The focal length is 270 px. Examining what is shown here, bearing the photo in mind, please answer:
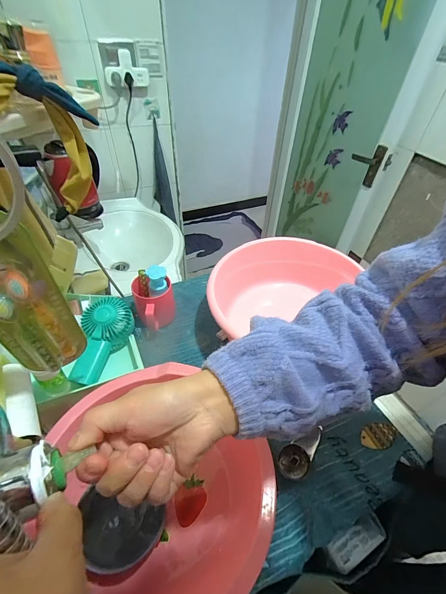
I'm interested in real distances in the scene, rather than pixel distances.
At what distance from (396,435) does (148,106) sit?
50.64 inches

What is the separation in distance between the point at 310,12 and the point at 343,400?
1.370 meters

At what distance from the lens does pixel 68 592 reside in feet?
0.379

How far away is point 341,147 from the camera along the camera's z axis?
1187mm

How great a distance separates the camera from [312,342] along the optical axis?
0.234m

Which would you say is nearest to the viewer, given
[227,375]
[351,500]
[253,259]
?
[227,375]

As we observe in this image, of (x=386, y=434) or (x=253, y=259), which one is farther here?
(x=253, y=259)

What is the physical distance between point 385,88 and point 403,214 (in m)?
0.452

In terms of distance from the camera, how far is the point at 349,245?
1311 mm

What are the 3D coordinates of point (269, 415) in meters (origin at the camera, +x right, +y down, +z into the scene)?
(0.038, 0.098, 0.218)

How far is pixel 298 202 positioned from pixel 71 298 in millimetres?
1271

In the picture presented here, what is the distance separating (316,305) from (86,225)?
814 millimetres

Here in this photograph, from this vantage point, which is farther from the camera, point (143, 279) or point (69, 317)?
point (143, 279)

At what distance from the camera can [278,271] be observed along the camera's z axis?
691mm

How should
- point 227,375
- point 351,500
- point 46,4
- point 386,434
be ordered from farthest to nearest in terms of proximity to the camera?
point 46,4, point 386,434, point 351,500, point 227,375

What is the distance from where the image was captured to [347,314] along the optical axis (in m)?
0.249

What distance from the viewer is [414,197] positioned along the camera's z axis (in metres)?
1.061

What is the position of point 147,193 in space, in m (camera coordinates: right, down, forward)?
(-0.344, -0.467, 1.294)

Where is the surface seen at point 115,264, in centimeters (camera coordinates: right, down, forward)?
(-39.2, -11.2, 101.9)

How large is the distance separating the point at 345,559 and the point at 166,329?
521 millimetres

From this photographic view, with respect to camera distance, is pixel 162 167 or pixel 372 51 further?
pixel 162 167

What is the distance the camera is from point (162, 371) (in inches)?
16.27

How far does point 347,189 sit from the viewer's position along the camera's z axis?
1.258 meters
